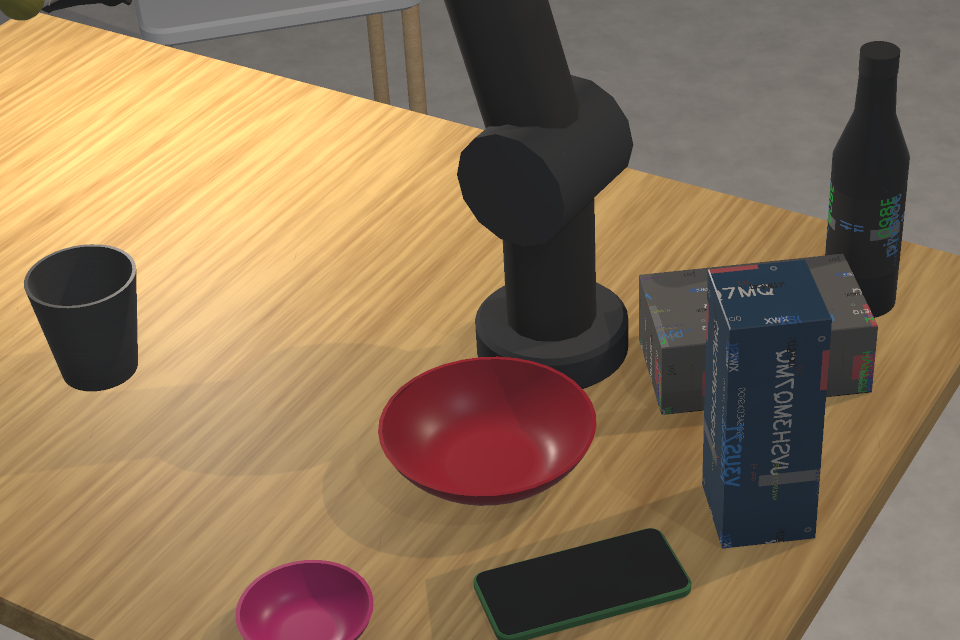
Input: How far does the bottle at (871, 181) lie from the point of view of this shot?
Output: 1.44 m
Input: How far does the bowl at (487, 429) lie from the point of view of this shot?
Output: 1.42 m
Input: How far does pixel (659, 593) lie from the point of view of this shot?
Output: 1.26 m
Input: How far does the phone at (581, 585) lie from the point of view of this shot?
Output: 1.27 m
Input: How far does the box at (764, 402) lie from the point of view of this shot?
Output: 1.23 m
